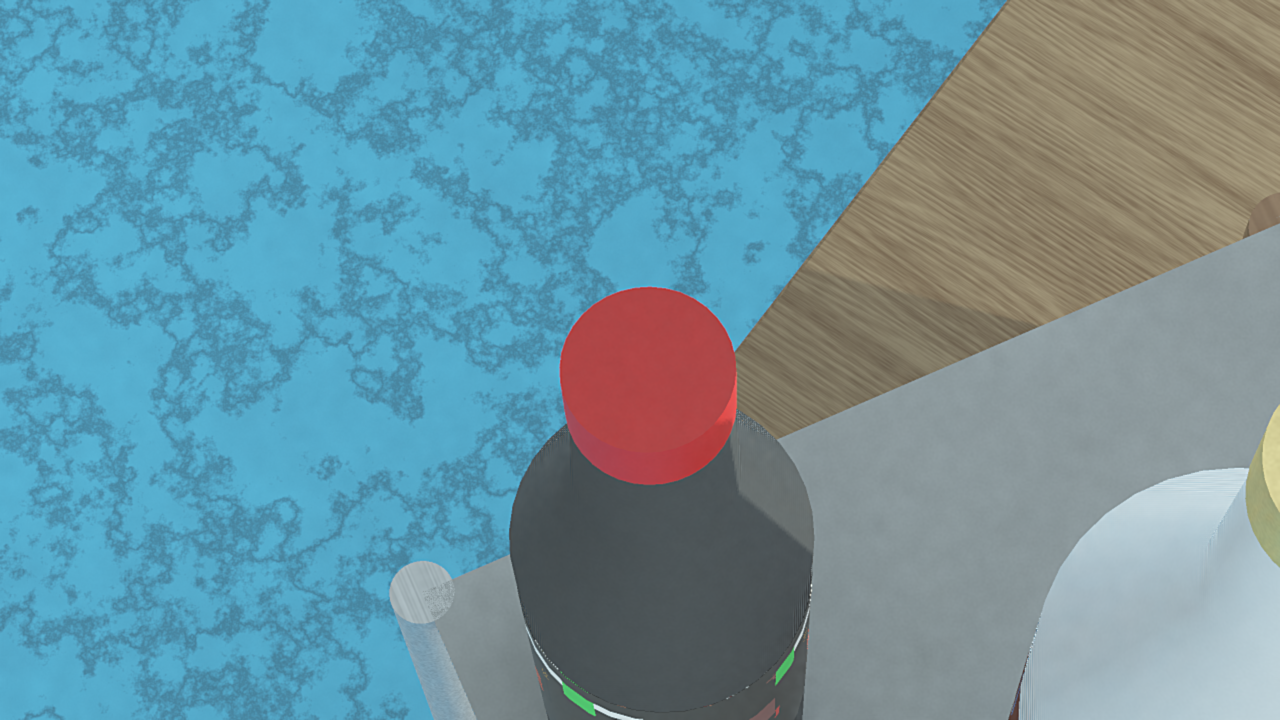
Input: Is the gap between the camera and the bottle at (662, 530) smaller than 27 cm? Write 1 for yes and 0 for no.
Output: 0
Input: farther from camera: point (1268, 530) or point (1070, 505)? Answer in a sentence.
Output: Point (1070, 505) is deeper.
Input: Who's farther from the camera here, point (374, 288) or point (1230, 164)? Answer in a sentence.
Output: Point (374, 288) is deeper.
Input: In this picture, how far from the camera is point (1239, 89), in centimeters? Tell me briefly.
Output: Approximately 149.1 cm.
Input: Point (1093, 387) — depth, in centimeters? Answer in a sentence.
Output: It's 78.6 cm away.
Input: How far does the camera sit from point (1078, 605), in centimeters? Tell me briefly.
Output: Somewhere near 56.1 cm.
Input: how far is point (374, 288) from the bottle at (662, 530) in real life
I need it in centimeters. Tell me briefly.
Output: approx 187.3 cm
